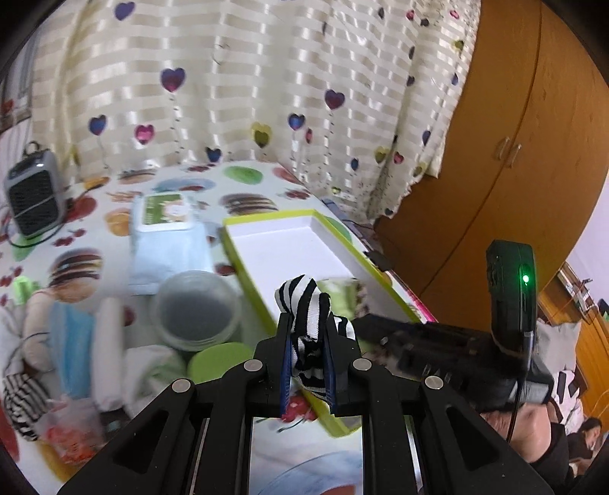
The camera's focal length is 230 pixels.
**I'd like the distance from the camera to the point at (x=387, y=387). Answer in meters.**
0.064 meters.

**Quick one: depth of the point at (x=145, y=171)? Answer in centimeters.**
41.0 centimeters.

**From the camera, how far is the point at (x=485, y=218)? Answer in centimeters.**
67.2 centimeters.

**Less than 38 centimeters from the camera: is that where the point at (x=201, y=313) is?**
Yes.

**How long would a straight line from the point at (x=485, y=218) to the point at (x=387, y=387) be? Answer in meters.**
0.908 meters.

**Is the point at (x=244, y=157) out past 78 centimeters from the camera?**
No.

